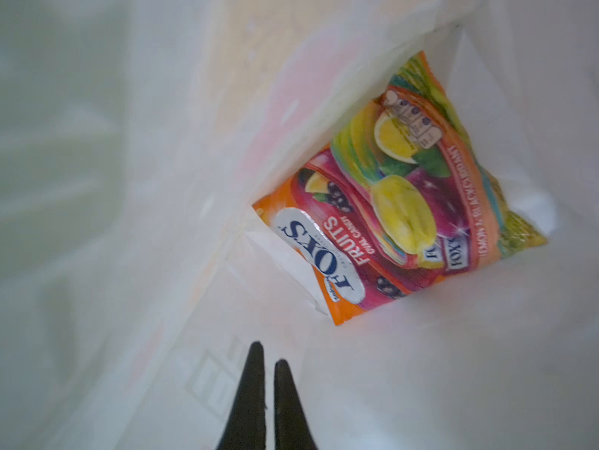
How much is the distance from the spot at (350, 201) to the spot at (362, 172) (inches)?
It comes to 0.7 in.
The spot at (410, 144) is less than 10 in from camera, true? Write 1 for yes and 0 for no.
1
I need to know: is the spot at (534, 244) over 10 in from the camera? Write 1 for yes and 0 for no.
0
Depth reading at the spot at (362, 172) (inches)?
Roughly 5.9 in from the viewpoint.
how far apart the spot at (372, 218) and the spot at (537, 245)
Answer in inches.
Close to 4.0 in.
